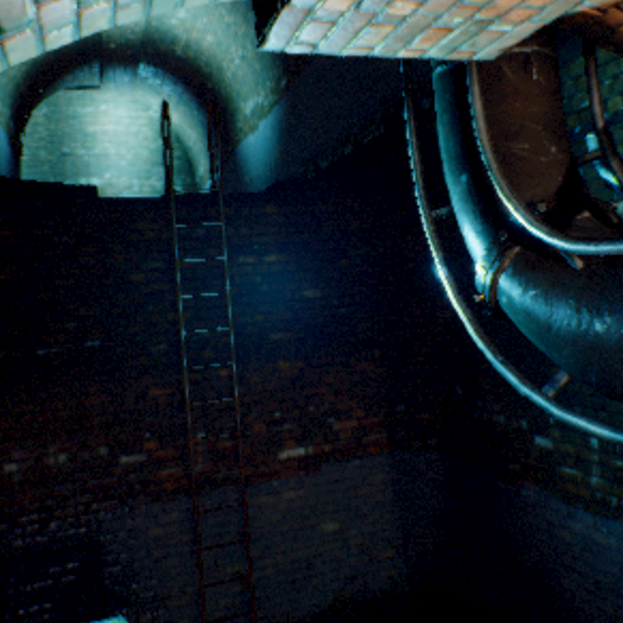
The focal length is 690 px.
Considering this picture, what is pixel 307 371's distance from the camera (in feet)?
22.0

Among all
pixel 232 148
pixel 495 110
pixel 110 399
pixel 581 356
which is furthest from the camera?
pixel 232 148

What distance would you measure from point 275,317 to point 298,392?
759mm

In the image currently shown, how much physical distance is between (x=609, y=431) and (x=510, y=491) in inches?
172

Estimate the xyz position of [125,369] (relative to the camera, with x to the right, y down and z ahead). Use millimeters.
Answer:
(-1627, 487, 6235)

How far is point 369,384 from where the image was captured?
22.6 feet

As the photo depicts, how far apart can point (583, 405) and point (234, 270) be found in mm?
3313

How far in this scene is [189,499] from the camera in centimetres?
641

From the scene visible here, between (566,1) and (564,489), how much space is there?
4.20 meters

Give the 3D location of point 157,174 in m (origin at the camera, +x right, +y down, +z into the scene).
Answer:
(-4.62, -4.23, 20.88)

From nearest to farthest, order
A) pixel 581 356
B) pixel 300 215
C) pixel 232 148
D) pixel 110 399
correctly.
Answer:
1. pixel 581 356
2. pixel 110 399
3. pixel 300 215
4. pixel 232 148

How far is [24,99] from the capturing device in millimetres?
14570

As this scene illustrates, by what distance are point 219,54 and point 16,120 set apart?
14.6ft

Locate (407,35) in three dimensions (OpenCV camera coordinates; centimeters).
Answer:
(29, -82, 195)

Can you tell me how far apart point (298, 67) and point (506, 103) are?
8.63 metres

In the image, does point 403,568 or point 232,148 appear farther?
point 232,148

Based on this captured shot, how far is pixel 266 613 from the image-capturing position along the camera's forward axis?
6624mm

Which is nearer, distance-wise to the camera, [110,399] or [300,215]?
[110,399]

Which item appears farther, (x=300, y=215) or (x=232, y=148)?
(x=232, y=148)

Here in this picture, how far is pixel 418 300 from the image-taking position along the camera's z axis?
6806 mm

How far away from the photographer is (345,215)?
6.83 meters

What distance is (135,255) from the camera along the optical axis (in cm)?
625

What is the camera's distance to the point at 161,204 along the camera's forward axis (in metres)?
6.29
